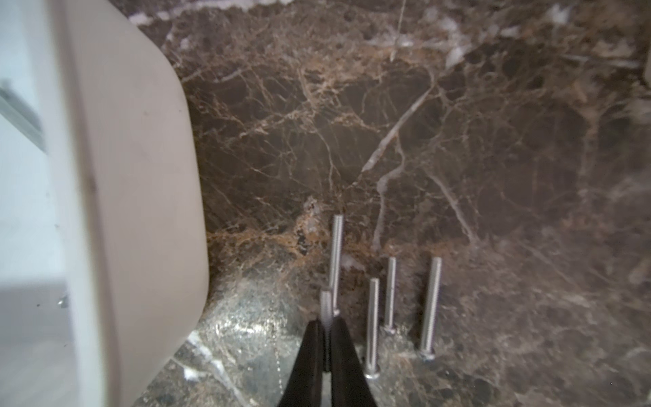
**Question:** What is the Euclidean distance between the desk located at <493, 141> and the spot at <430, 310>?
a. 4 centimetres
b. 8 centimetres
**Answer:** b

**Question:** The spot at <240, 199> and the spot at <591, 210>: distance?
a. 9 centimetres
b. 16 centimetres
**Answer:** b

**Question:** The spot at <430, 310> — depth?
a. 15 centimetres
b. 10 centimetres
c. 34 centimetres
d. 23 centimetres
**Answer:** b

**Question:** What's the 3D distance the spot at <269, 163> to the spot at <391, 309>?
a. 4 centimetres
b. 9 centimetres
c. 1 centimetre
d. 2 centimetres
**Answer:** b

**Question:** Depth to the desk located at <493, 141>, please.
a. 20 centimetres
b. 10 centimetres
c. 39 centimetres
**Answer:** b

